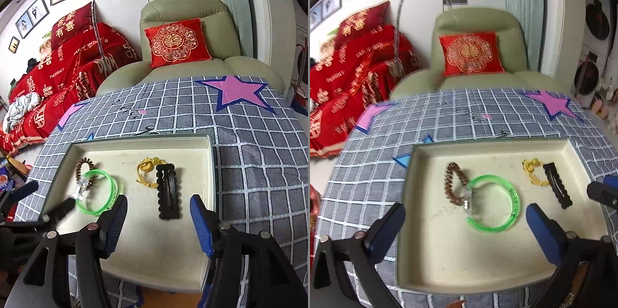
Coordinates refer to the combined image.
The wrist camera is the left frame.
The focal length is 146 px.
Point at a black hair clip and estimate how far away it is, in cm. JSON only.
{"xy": [168, 191], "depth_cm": 19.9}
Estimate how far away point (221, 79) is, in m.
0.356
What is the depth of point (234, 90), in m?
0.315
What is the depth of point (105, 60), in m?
0.821
